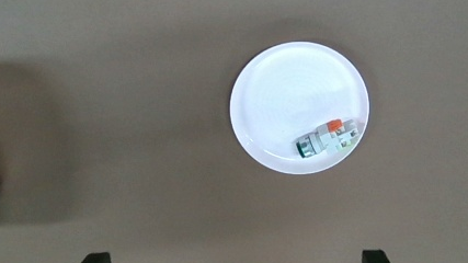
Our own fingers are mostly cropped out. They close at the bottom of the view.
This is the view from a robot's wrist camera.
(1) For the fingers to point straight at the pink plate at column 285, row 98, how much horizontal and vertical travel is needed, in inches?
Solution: right 1.6 inches, then up 0.8 inches
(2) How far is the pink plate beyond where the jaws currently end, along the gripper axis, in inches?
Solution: 16.4 inches
